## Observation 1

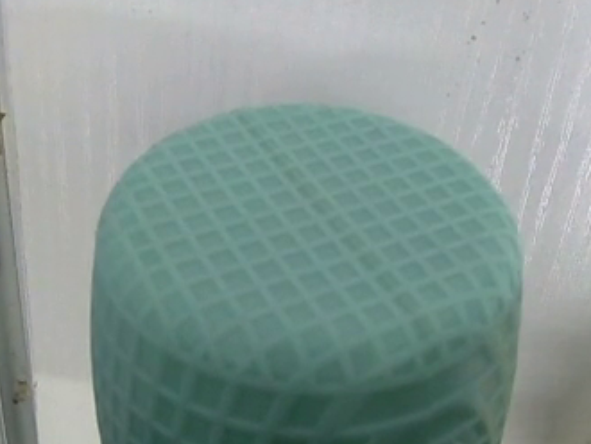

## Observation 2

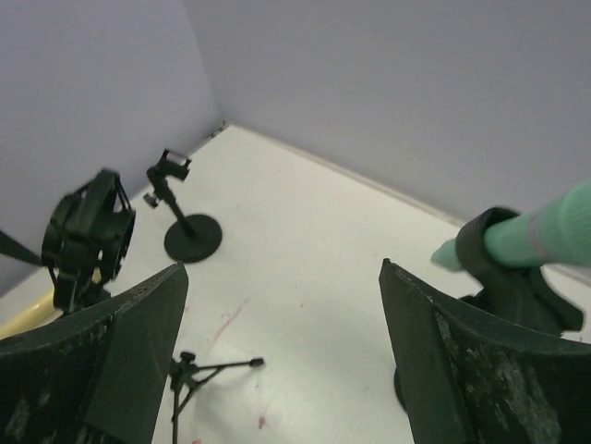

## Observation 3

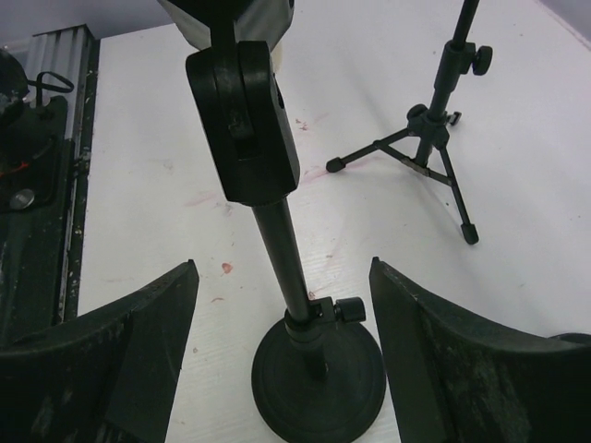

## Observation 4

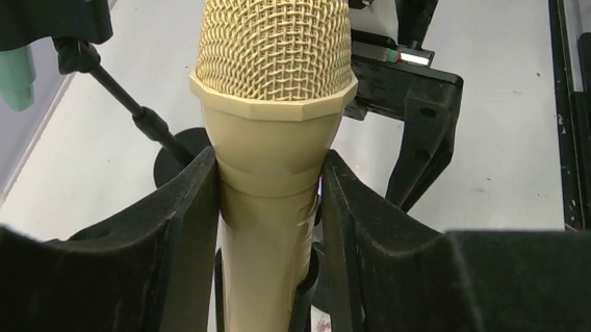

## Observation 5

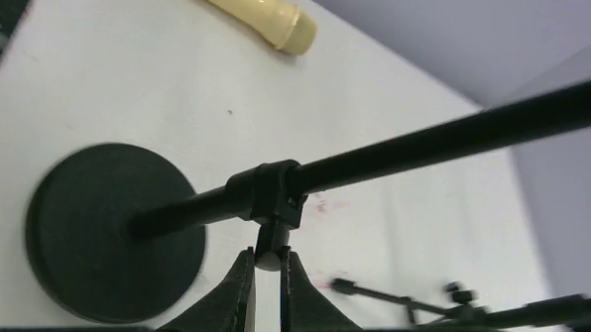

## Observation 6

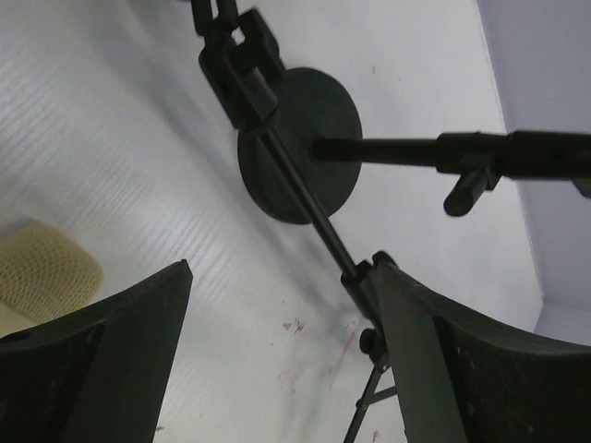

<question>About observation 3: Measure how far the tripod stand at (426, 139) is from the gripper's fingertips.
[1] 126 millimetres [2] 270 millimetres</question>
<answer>[2]</answer>
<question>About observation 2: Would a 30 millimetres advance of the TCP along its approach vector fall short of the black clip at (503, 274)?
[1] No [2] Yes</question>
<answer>[2]</answer>
